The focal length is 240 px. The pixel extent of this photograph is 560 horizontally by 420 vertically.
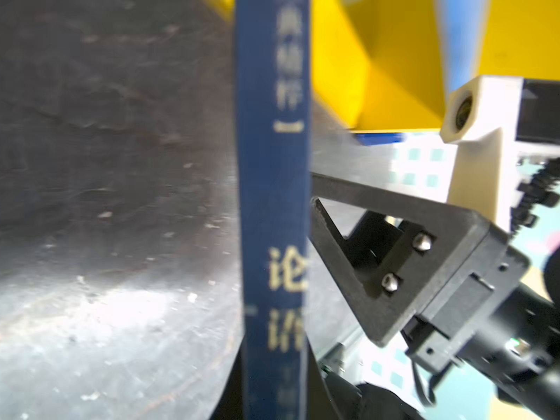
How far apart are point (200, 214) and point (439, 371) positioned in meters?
0.164

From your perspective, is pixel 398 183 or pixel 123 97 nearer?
pixel 123 97

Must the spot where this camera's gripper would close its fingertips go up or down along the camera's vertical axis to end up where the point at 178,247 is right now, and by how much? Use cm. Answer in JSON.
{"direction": "up", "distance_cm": 2.2}

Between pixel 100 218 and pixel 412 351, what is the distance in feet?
0.556

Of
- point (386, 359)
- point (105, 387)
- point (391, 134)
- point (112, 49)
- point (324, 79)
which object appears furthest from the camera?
point (386, 359)

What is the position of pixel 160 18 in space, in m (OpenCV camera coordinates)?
(-0.072, -0.108, 0.136)

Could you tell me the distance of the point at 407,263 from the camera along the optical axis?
107 millimetres

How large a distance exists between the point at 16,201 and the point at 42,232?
1.7 cm

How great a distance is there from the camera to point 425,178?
592 millimetres

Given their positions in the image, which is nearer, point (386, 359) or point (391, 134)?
point (391, 134)

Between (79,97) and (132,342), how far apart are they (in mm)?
141

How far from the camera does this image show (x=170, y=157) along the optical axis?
0.507 ft

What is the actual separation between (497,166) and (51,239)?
229 millimetres

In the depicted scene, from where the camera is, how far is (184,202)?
6.62 inches

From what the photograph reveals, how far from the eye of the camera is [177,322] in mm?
179

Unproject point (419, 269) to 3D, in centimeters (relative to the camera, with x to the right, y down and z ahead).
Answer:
(6.0, 2.4, 10.3)

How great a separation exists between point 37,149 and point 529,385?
268mm

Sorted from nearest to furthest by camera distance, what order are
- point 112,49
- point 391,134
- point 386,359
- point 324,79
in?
point 112,49, point 324,79, point 391,134, point 386,359

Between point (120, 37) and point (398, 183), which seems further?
point (398, 183)

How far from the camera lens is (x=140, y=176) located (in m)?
0.142

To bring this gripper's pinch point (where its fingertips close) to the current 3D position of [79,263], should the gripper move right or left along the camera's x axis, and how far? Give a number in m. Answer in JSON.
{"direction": "left", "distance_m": 0.106}

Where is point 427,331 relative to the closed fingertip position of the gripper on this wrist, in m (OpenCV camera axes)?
(0.067, 0.002, 0.010)

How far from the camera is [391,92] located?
33.4 centimetres

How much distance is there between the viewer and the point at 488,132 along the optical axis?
0.421ft

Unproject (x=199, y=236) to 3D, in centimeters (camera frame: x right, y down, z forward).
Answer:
(-6.3, 1.9, 18.3)

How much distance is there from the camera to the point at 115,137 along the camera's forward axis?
128mm

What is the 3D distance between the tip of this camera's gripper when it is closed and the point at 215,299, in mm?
125
